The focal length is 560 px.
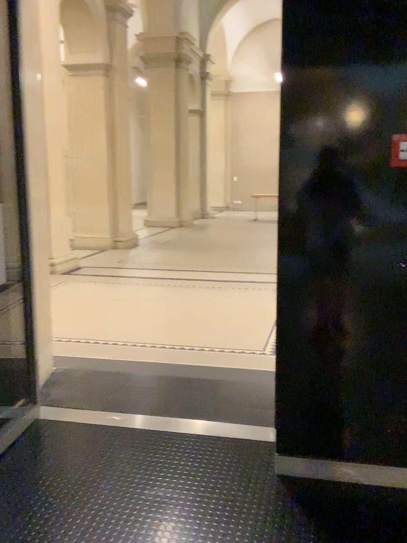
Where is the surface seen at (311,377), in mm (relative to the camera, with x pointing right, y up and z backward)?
(482, -471, -2517)

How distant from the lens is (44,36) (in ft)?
11.6

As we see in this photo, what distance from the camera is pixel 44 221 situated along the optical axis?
12.2 feet

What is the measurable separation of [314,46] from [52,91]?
2.04 metres

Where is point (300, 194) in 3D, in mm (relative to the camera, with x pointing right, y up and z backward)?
(413, 325, -2369)

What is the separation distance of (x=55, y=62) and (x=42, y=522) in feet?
9.08

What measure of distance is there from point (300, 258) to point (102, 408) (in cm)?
156

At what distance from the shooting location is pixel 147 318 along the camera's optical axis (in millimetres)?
4868

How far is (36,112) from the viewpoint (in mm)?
3542

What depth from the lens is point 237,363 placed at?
13.4ft

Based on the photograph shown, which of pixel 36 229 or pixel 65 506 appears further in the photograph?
pixel 36 229

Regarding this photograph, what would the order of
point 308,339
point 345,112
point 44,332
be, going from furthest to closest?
1. point 44,332
2. point 308,339
3. point 345,112

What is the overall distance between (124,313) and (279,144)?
291 cm

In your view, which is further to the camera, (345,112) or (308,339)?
(308,339)

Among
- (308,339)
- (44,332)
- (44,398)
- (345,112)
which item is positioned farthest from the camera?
(44,332)

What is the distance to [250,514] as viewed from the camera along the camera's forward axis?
7.64 feet

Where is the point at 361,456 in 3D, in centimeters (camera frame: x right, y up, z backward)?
(71, -82, -253)

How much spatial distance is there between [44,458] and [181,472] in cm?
68

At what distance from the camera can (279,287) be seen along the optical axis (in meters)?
2.46

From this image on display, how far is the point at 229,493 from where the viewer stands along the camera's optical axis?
2466mm

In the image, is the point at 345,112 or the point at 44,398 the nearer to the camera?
the point at 345,112

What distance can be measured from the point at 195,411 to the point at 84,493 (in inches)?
35.0

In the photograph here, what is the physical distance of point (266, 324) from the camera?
4.80 metres
